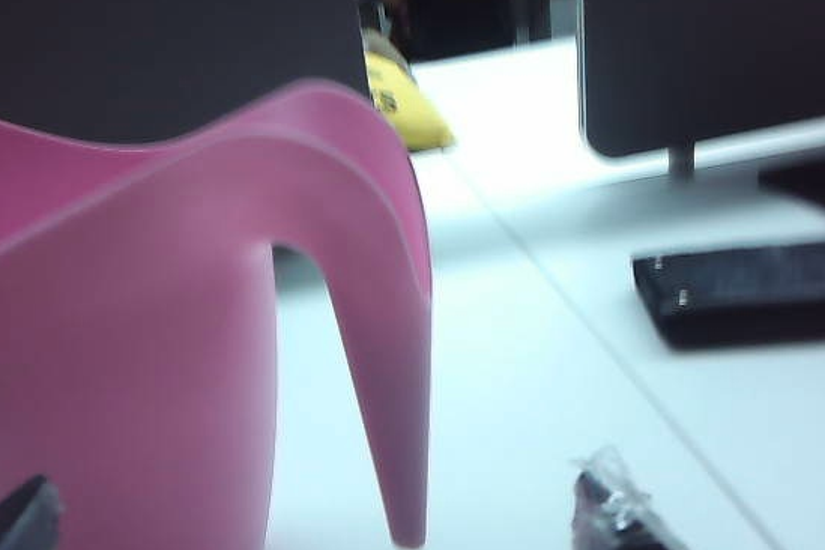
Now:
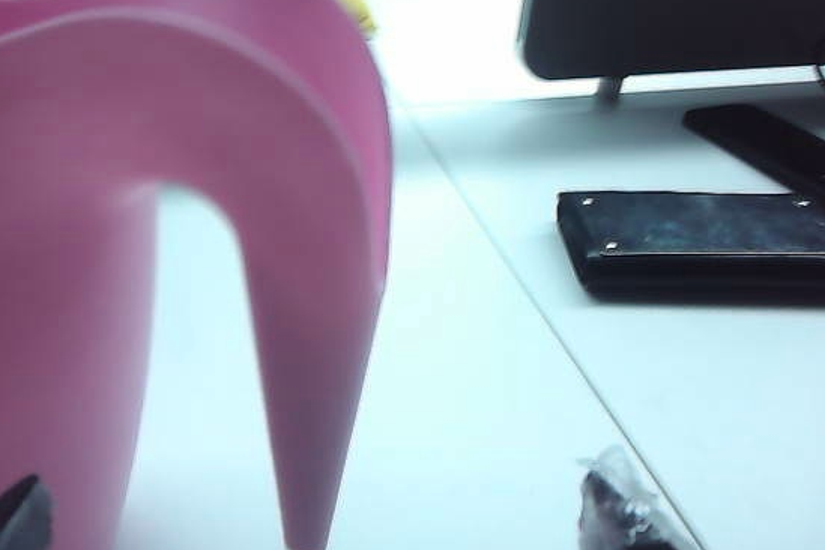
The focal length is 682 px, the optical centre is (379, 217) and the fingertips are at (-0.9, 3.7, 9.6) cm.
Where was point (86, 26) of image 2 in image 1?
[219, 146]
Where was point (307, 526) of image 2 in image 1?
[405, 515]
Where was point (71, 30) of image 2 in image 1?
[211, 150]
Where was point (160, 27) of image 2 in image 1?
[264, 140]
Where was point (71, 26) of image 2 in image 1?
[210, 147]
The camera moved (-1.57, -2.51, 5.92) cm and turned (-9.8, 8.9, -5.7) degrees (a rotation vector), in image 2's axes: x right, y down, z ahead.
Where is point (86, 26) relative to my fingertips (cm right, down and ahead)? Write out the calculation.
In image 1: (219, 146)
Lens distortion: small, but there's too little parallax to triangulate reliably
Estimated depth ≈ 11.2 cm
Right of the camera = (x - centre x) * depth / focal length = (86 - 379) * 11.2 / 682 = -4.8 cm
Down from the camera = (y - centre y) * depth / focal length = (26 - 217) * 11.2 / 682 = -3.1 cm
Offset = (right, down, depth) - fingertips = (-4.8, -3.1, 11.2) - (-0.9, 3.7, 9.6) = (-3.9, -6.8, 1.6) cm
Would the fingertips close on that exact spot? no
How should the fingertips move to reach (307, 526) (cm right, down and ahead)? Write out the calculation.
In image 1: (405, 515)
Lens distortion: small
Corrected for the turn = (405, 515) rotated by (9.8, -8.9, 5.7) degrees = (277, 382)
Parallax in y = 382 - 526 = -144 px
Pixels from centre = 382 - 217 = 165 px
Depth = (focal length * move down - pixels from centre * move ahead) / parallax = (682 * (-2.51) - 165 * 5.92) / (-144) = (-1711.82 - 976.8) / (-144) = -2688.62 / (-144) = 18.7 cm
Right of the camera = (x - centre x) * depth / focal length = (307 - 379) * 18.7 / 682 = -2.0 cm
Down from the camera = (y - centre y) * depth / focal length = (526 - 217) * 18.7 / 682 = 8.5 cm
Offset = (right, down, depth) - fingertips = (-2.0, 8.5, 18.7) - (-0.9, 3.7, 9.6) = (-1.1, 4.8, 9.1) cm
Would the fingertips close on that exact spot? no
